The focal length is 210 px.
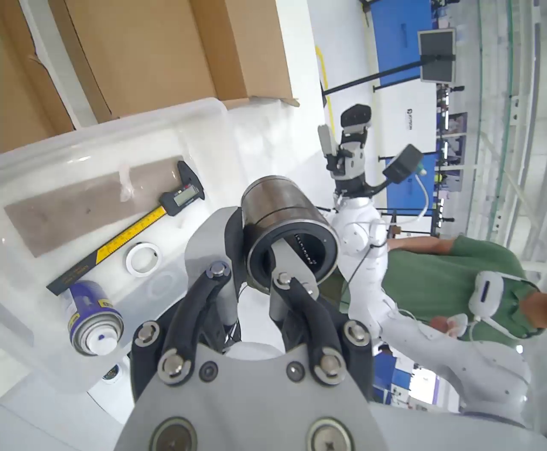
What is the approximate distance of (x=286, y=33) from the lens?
1.628ft

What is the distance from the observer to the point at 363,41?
3392mm

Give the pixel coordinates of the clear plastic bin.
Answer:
[201, 106]

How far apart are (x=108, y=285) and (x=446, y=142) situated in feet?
19.79

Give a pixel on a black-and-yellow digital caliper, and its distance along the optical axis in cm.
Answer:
(128, 233), 26.8 cm

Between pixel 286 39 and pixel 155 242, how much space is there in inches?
23.01

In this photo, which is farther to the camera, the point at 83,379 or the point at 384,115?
the point at 384,115

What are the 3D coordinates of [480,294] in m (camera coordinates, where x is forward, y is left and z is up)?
(0.665, -0.786, -0.236)

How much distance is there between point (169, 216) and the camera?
0.32 meters

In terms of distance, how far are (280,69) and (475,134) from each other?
5.68m

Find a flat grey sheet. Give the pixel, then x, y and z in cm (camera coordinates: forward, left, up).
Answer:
[77,210], at (22.9, 21.1, 2.0)

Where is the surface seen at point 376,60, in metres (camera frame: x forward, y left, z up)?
(3.555, -2.174, 3.070)

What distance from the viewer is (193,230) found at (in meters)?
0.35

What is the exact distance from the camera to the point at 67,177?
0.22m

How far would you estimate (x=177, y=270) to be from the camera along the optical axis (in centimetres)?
33.3

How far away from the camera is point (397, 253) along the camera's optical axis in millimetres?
915

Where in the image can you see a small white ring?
(142, 260)

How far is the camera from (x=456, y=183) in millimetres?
4233

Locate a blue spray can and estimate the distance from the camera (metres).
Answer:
(92, 321), 0.174 metres

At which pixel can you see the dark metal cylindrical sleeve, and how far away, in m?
(286,231), 0.113 m

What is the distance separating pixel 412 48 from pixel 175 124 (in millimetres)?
4889

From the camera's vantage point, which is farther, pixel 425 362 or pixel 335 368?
pixel 425 362

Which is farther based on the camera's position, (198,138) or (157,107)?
(198,138)
